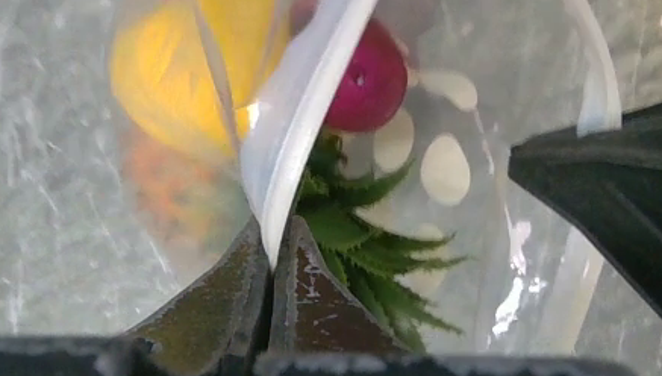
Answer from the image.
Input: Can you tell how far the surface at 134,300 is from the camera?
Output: Roughly 0.420 m.
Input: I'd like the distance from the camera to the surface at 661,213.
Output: About 0.170 m from the camera.
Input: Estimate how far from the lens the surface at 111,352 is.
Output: Somewhere near 0.035 m.
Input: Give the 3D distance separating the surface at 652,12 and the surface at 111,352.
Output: Estimated: 0.404 m.
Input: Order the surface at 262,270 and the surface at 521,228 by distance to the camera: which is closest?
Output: It's the surface at 262,270.
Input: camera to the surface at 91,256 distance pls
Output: Looks like 0.416 m.
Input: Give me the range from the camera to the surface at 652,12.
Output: The depth is 0.372 m.
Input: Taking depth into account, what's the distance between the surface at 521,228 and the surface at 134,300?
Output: Roughly 0.243 m.
